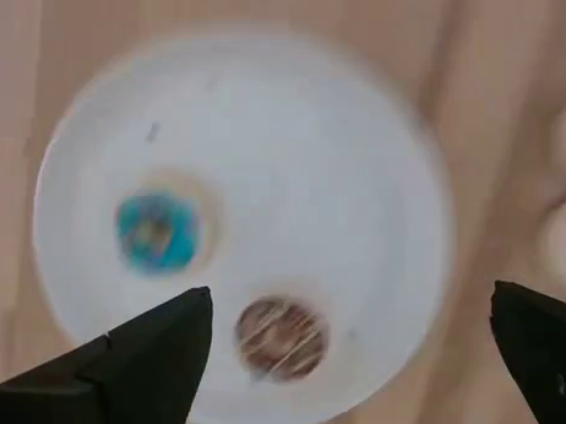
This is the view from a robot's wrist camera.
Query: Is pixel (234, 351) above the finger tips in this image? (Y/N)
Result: N.
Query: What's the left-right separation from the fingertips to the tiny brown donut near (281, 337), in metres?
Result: 0.027 m left.
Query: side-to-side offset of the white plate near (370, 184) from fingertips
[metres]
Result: 0.018 m right.
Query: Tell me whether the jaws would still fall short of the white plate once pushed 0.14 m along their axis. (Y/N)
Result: N.
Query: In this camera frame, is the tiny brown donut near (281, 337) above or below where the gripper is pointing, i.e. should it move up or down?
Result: Down.
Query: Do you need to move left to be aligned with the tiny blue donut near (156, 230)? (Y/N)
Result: Y.
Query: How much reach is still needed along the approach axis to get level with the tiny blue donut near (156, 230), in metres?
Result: 0.091 m.
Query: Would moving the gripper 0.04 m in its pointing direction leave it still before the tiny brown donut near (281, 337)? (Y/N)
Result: Y.
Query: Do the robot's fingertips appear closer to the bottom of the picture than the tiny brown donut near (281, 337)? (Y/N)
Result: N.
